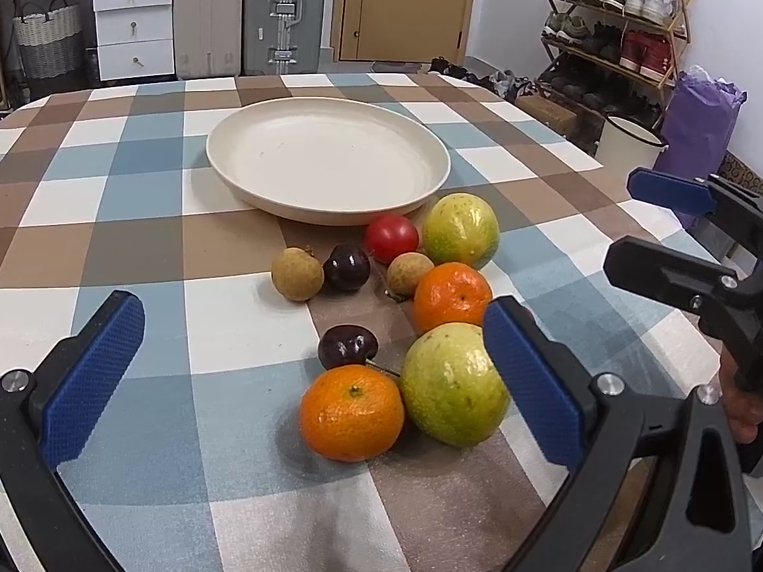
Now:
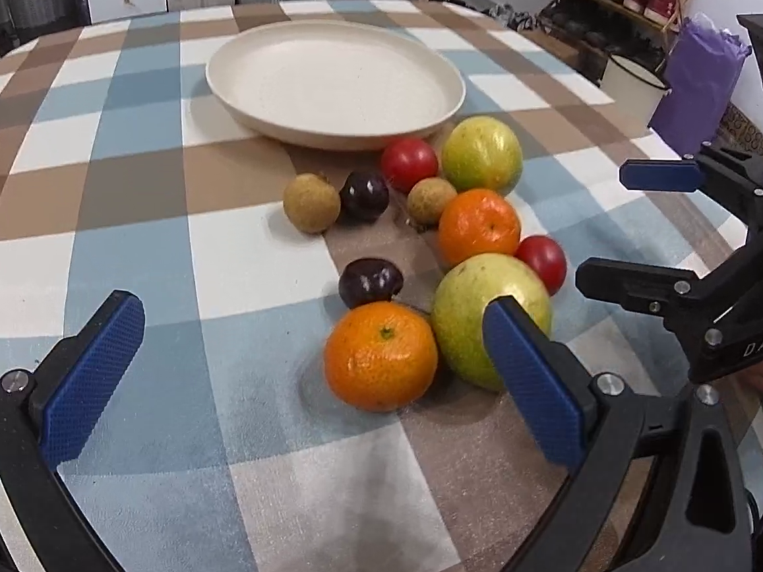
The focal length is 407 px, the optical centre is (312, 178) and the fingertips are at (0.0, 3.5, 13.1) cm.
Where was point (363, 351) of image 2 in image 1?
[331, 407]
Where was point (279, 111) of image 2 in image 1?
[273, 186]
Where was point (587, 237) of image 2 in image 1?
[565, 302]
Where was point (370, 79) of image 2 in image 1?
[361, 156]
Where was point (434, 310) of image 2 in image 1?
[403, 373]
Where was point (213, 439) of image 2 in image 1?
[197, 479]
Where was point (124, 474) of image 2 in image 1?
[112, 504]
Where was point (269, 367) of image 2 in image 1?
[250, 419]
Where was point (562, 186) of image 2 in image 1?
[543, 254]
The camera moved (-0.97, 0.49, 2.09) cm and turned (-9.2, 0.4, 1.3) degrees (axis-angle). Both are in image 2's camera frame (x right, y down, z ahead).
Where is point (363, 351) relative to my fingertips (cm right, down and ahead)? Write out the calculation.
Same point in image 1: (331, 407)
Lens distortion: large, but it mostly cancels out here
Corrected for the turn = (331, 407) rotated by (9.2, -0.4, -1.3) degrees = (331, 327)
Shift in x = 331 − 363 = -32 px
Pixels from centre = 331 − 312 = 19 px
Depth = (focal length × move right − pixels from centre × move ahead) / shift = (407 × (-0.97) − 19 × 2.09) / (-32) = (-394.79 − 39.71) / (-32) = -434.5 / (-32) = 13.6 cm
Right of the camera ≈ 1.8 cm
Down from the camera ≈ 6.2 cm
From the fingertips = (right, down, depth) − fingertips = (1.8, 6.2, 13.6) − (0.0, 3.5, 13.1) = (1.8, 2.7, 0.5) cm
Between the fingers? no
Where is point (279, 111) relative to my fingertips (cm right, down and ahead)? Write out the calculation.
Same point in image 1: (273, 186)
Lens distortion: small
Corrected for the turn = (273, 186) rotated by (9.2, -0.4, -1.3) degrees = (269, 121)
Shift in x = 269 − 279 = -10 px
Pixels from centre = 269 − 312 = -43 px
Depth = (focal length × move right − pixels from centre × move ahead) / shift = (407 × (-0.97) − (-43) × 2.09) / (-10) = (-394.79 − (-89.87)) / (-10) = -304.92 / (-10) = 30.5 cm
Right of the camera = (x − centre x) × depth / focal length = (279 − 312) × 30.5 / 407 = -2.5 cm
Down from the camera = (y − centre y) × depth / focal length = (111 − 178) × 30.5 / 407 = -5.0 cm
From the fingertips = (right, down, depth) − fingertips = (-2.5, -5.0, 30.5) − (0.0, 3.5, 13.1) = (-2.5, -8.5, 17.4) cm
Between the fingers? no
